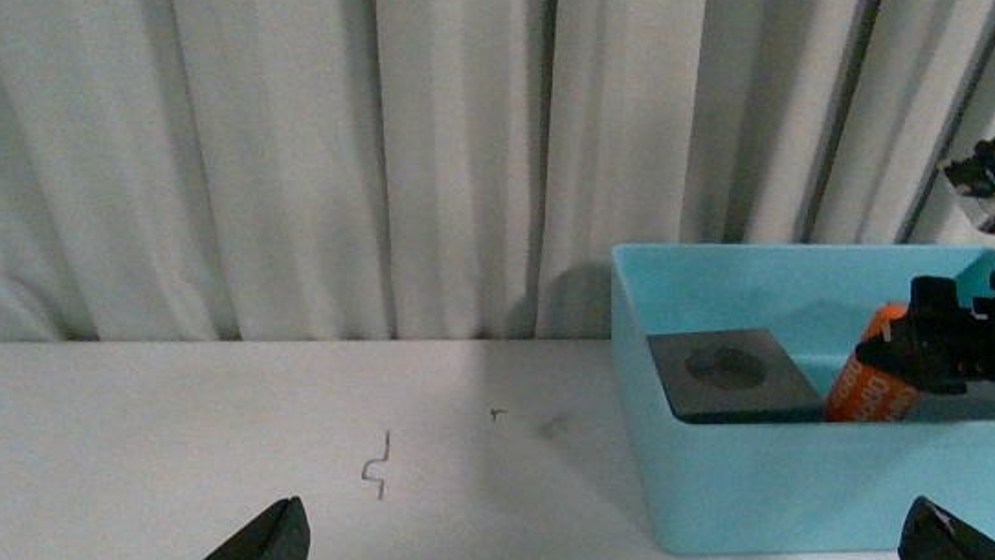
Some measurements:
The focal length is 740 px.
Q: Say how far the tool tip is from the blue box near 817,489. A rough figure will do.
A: About 34 centimetres straight-line.
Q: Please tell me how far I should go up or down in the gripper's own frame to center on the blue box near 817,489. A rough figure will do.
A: You'd move 20 centimetres down.
